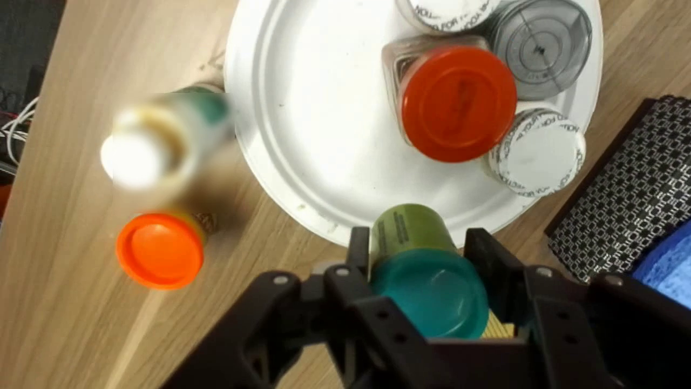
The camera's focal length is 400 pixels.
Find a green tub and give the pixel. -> 432,292
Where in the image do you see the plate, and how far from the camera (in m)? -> 324,108, 0.256 meters
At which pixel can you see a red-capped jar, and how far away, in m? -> 459,103, 0.147 meters
